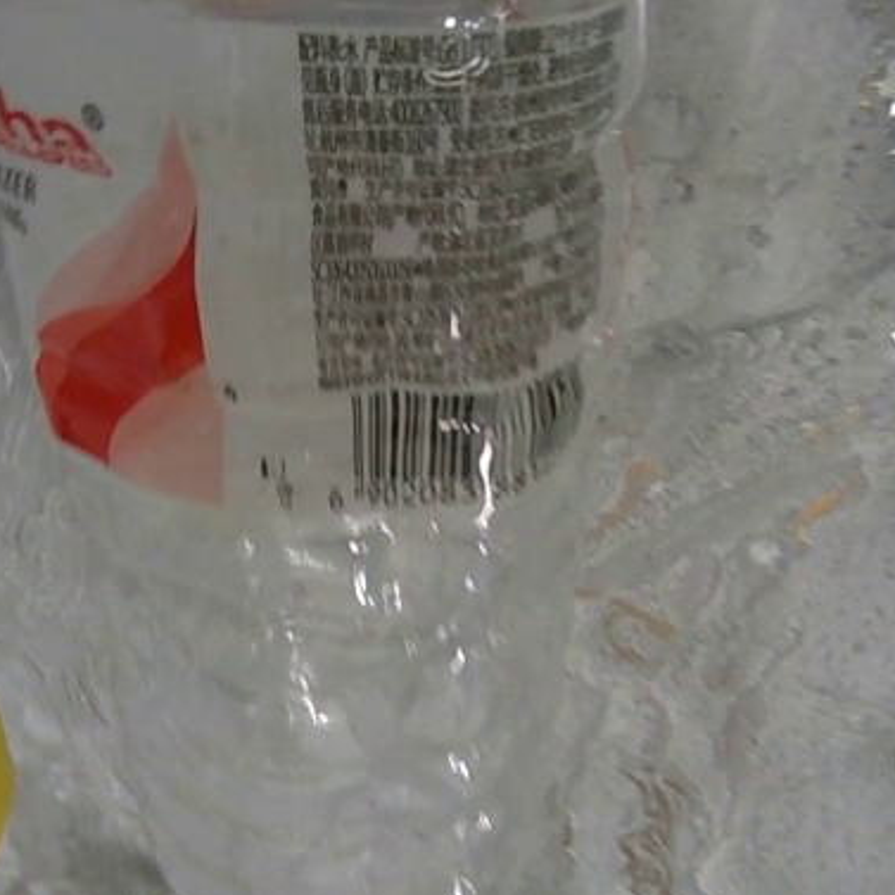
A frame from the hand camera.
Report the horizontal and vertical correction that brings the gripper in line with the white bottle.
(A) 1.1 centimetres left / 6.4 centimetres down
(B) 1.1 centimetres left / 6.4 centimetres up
(B) 1.1 centimetres left / 6.4 centimetres up

